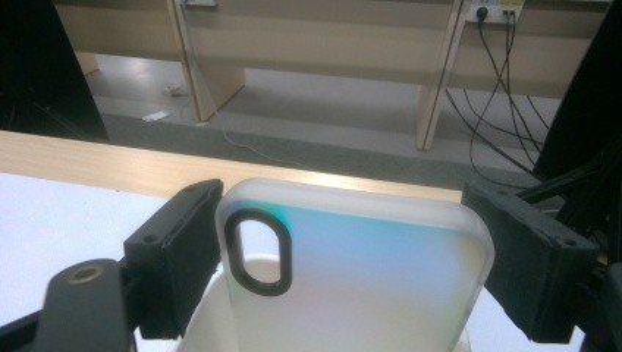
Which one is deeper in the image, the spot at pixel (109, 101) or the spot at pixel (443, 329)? spot at pixel (109, 101)
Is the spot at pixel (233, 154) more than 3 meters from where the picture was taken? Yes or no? No
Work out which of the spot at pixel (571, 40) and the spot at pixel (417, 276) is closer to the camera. spot at pixel (417, 276)
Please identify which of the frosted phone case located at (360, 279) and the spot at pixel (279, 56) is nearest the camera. frosted phone case located at (360, 279)
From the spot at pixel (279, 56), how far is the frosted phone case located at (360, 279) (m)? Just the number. 1.52
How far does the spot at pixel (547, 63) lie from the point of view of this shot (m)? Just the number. 1.25
